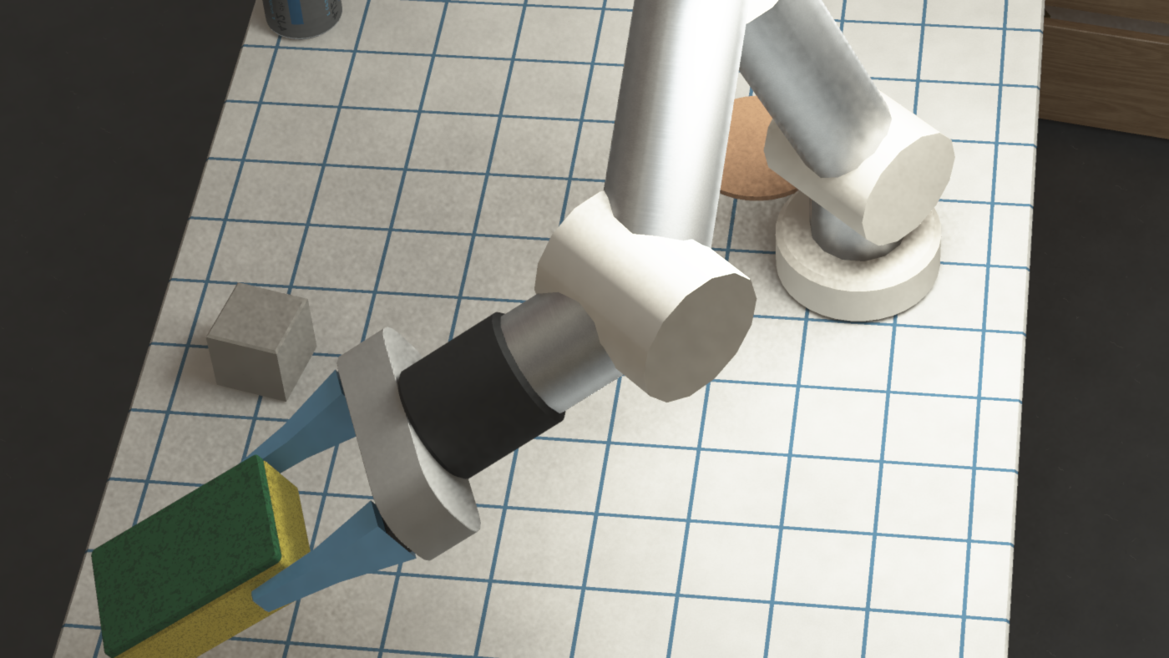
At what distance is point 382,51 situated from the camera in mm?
2062

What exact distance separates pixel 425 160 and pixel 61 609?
861mm

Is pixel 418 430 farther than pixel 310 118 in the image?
No

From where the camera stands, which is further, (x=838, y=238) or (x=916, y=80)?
(x=916, y=80)

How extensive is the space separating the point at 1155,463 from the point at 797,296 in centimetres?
93.6

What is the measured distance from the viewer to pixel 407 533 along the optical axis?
60.97 inches

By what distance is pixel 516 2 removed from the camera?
2.09m

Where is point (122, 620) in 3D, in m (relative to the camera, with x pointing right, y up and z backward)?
(-0.246, -0.155, -1.613)

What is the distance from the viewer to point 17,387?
286.3 centimetres

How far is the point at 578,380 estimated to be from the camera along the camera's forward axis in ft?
5.10

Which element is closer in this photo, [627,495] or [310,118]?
[627,495]

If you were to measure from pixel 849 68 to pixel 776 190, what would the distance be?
0.23 metres

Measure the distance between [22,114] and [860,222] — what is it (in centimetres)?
151.9

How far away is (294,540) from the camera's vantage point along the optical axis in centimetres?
160.8

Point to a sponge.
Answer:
(198, 564)

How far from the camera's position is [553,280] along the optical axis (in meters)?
1.55

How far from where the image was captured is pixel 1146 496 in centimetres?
269.7

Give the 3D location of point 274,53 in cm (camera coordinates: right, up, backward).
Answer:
(-21.1, 18.8, -206.7)
